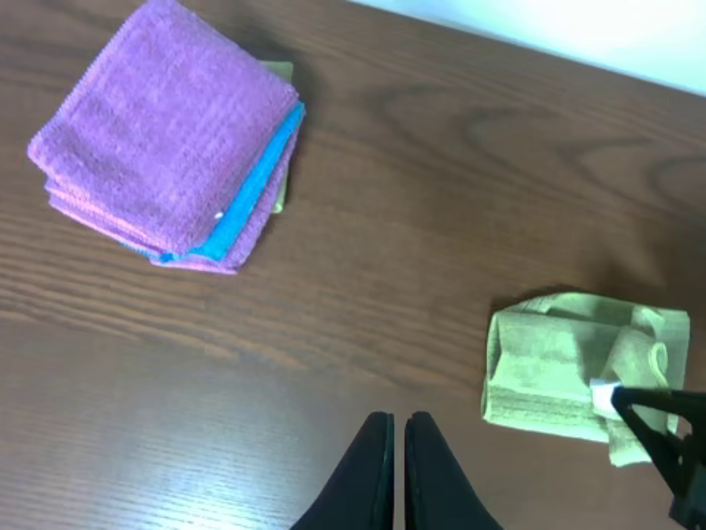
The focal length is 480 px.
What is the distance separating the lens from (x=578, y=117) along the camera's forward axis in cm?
46.0

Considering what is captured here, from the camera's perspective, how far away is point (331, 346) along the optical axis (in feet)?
1.340

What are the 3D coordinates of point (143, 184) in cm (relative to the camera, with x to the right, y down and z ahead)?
(-13.0, -5.0, 31.1)

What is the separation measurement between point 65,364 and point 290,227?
0.207 meters

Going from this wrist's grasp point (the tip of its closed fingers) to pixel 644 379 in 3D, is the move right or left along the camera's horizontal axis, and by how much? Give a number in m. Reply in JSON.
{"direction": "right", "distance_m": 0.213}

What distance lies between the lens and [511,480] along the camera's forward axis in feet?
1.299

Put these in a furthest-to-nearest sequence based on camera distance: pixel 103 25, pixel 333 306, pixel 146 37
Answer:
pixel 103 25 > pixel 333 306 > pixel 146 37

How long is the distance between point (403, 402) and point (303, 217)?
7.16 inches

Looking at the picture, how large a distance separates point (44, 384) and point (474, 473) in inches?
13.86

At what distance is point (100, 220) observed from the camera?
0.320m

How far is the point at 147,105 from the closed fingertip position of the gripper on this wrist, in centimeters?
28.8

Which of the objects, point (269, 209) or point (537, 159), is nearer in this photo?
point (269, 209)

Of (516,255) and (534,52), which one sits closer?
(516,255)

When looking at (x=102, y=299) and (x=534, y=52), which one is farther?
(x=534, y=52)

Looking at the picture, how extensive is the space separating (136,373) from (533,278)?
1.141 feet

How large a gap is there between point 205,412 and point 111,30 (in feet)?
1.139

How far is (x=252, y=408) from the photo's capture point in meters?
0.397

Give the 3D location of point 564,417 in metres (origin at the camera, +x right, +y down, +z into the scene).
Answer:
(0.181, 0.131, 0.393)

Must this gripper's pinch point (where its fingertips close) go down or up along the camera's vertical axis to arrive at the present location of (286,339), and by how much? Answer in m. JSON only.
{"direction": "down", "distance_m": 0.028}

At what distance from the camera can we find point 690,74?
0.474m

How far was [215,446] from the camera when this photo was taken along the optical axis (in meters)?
0.390

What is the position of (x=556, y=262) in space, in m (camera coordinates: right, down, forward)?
(0.191, -0.002, 0.432)

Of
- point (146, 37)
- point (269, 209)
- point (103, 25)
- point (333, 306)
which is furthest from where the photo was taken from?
point (103, 25)

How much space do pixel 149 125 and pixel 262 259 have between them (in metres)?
0.144

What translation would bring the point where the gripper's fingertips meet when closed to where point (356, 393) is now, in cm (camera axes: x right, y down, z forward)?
(-0.4, 7.4, 30.8)

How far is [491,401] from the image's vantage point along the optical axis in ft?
1.291

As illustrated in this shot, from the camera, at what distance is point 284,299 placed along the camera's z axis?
413 mm
